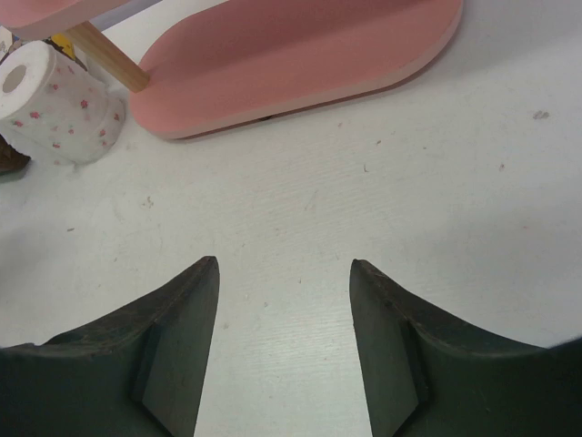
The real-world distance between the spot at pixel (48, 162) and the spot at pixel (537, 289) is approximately 55.9 cm.
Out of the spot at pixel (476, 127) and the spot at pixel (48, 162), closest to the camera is the spot at pixel (476, 127).
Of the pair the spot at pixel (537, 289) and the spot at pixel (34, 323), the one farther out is the spot at pixel (34, 323).
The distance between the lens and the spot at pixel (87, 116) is 48.6 cm.
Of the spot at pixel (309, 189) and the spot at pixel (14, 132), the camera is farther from the spot at pixel (14, 132).
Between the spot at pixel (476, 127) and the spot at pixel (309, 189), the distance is 15.5 cm.
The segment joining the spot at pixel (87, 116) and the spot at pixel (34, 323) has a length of 25.8 cm.
